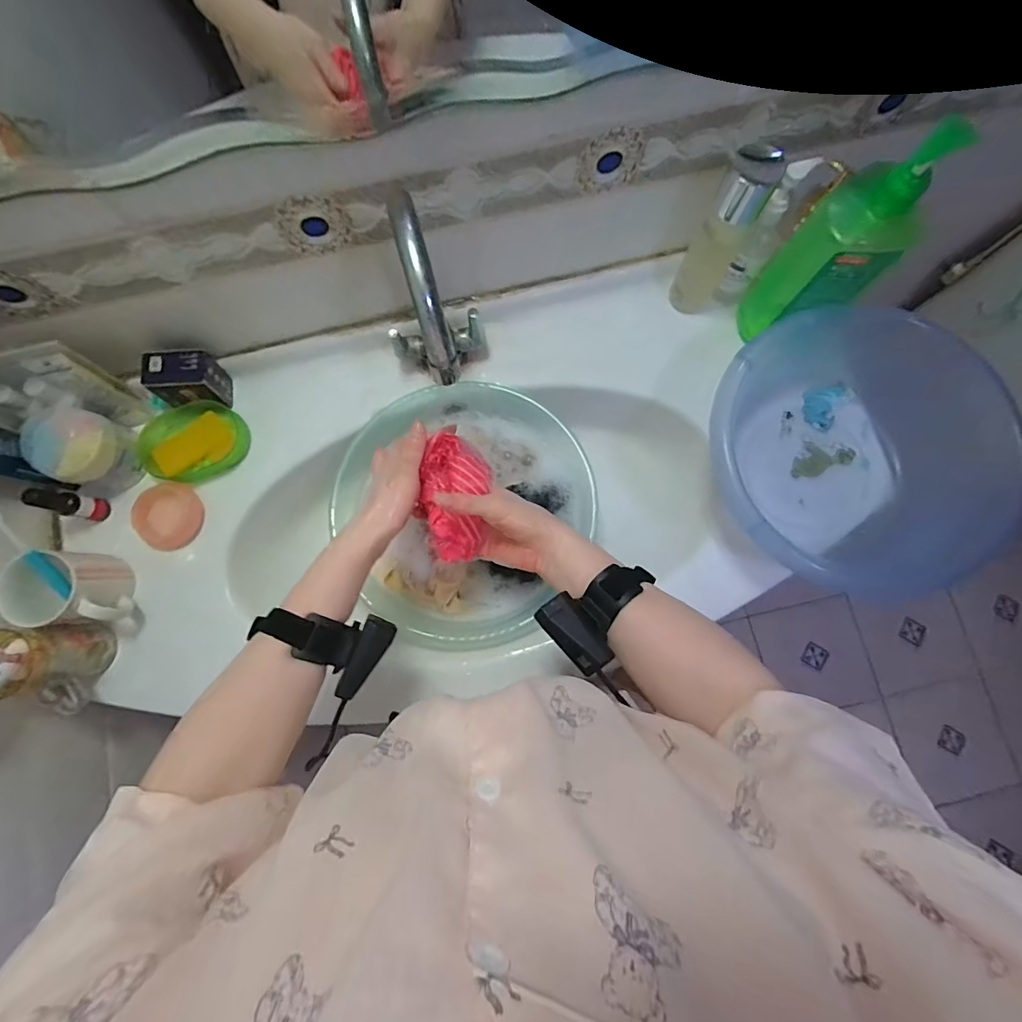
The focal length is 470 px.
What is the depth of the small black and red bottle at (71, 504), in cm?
54.7
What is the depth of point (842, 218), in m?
0.448
